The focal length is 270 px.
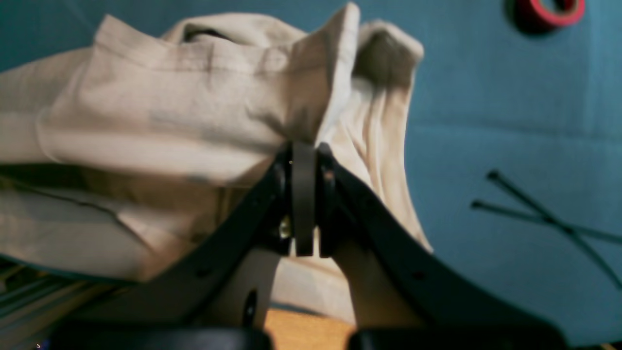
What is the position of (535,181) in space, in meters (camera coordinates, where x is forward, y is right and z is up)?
(0.199, 0.169, -0.005)

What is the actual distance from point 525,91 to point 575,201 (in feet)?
0.301

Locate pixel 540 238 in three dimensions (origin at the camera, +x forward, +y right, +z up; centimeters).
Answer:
(20.2, 17.5, -4.8)

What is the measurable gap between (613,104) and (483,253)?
14.5cm

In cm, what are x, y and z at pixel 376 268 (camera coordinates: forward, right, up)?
(6.4, 1.6, -2.2)

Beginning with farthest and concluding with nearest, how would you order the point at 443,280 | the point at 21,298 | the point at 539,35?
the point at 21,298 > the point at 539,35 > the point at 443,280

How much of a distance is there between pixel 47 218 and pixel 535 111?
0.397 meters

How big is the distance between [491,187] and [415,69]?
106 millimetres

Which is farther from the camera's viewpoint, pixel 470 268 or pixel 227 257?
pixel 470 268

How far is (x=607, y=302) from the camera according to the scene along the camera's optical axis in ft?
0.665

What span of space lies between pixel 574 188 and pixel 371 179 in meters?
0.153

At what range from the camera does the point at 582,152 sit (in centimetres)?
19.6

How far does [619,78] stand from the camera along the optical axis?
0.190 metres

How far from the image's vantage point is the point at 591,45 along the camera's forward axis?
190 millimetres

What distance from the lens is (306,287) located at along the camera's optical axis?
21.1cm

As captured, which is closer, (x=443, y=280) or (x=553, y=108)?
(x=443, y=280)

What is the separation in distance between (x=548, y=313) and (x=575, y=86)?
175mm

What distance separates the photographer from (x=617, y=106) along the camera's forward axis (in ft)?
0.629

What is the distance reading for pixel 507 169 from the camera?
0.656ft

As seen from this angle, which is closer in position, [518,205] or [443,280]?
[443,280]

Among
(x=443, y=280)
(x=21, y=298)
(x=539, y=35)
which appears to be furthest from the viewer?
(x=21, y=298)

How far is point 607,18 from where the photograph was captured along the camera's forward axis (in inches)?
7.41

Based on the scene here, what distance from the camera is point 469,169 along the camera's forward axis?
20.1 centimetres
